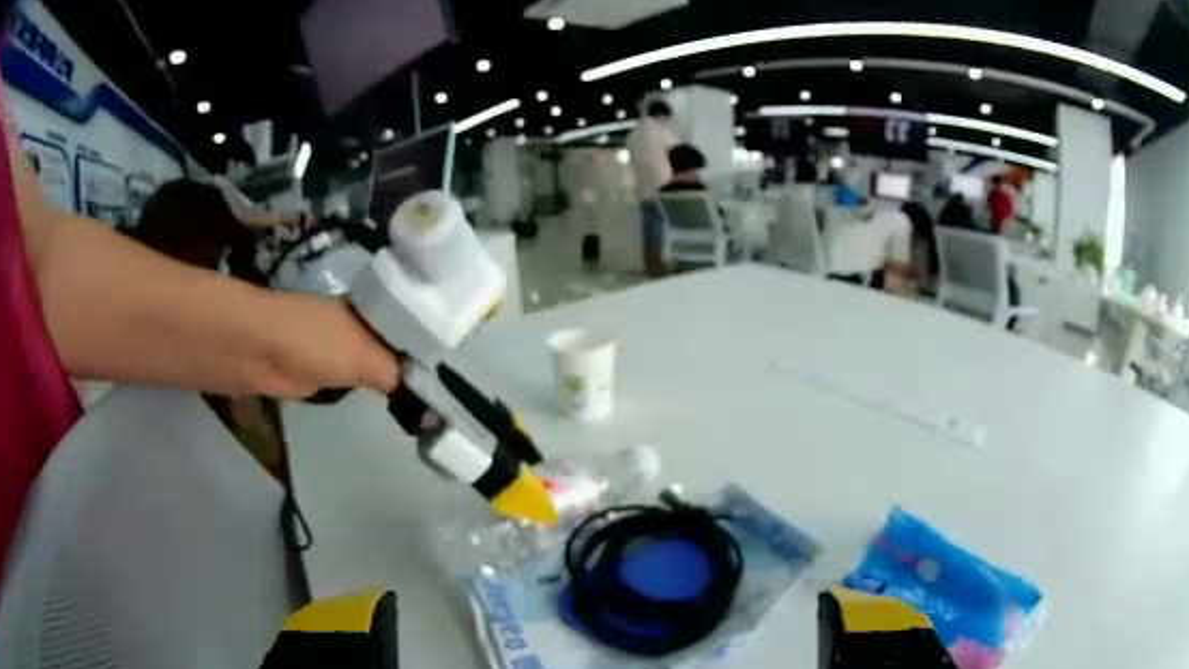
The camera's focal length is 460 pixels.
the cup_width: 2.3 in
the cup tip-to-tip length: 4.0 in
